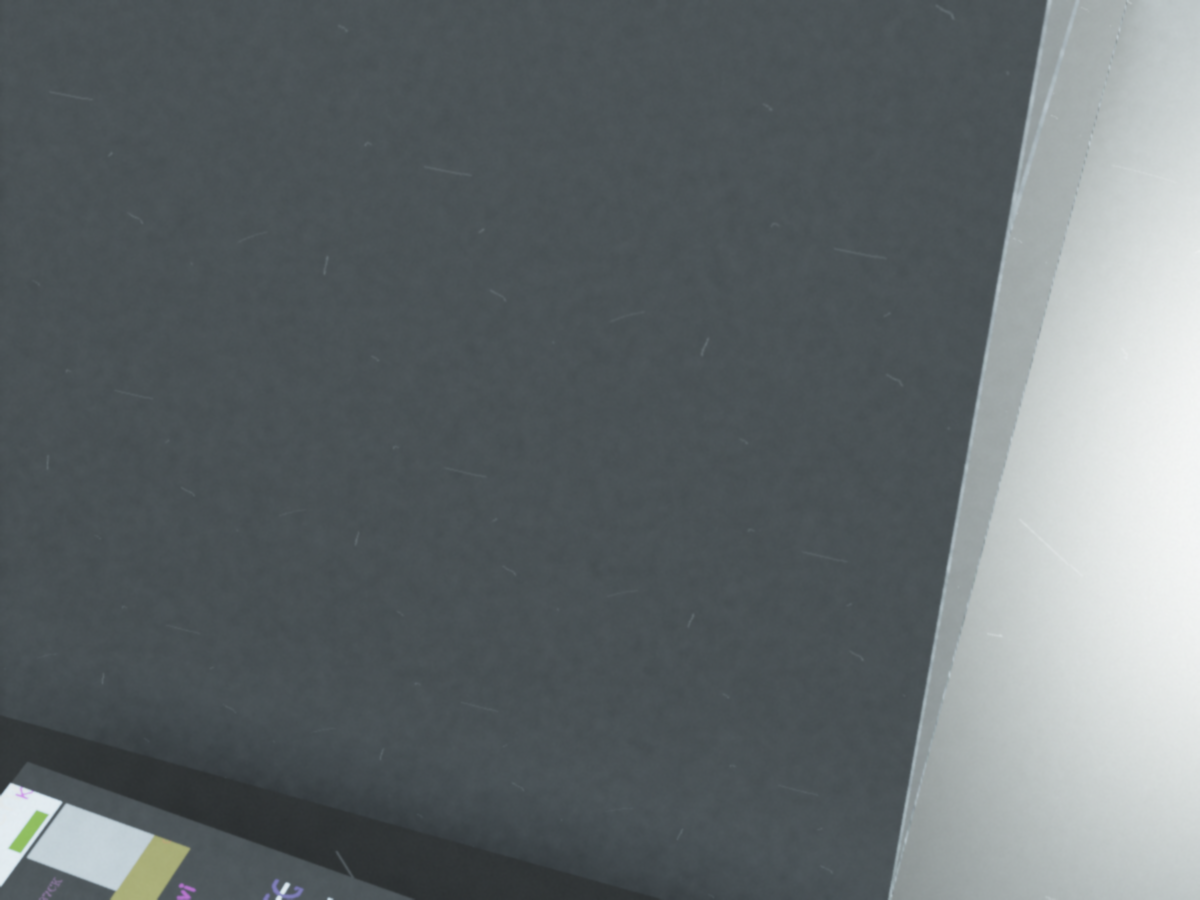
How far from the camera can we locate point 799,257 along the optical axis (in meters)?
0.29

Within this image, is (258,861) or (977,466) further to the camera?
(977,466)

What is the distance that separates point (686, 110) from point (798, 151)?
0.02 metres

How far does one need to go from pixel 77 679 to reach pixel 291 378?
0.381ft

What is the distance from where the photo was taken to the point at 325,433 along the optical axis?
0.34m

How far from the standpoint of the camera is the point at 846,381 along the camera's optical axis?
0.30 metres

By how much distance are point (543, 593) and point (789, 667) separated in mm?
44

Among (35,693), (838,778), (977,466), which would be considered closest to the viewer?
(838,778)

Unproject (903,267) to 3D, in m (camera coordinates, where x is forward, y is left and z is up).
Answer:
(0.283, -0.042, 0.025)

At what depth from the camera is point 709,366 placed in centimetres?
30.7

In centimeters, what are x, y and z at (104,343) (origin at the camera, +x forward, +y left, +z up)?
(34.7, 8.4, 1.8)

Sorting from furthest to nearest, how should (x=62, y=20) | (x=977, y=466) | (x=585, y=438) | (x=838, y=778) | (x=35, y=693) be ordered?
1. (x=977, y=466)
2. (x=35, y=693)
3. (x=838, y=778)
4. (x=585, y=438)
5. (x=62, y=20)

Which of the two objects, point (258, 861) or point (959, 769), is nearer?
point (258, 861)

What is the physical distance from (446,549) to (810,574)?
0.07 metres

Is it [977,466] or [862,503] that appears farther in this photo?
[977,466]

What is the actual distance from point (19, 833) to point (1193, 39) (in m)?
0.43

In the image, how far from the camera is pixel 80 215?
0.33 metres

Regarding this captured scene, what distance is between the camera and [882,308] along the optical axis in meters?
0.29

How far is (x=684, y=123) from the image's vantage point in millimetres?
279

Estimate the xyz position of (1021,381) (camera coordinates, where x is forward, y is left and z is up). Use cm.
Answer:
(50.9, -10.5, 1.7)

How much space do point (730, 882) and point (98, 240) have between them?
0.17 metres

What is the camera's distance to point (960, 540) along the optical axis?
0.47 metres

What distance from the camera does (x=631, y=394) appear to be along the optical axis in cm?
31.6
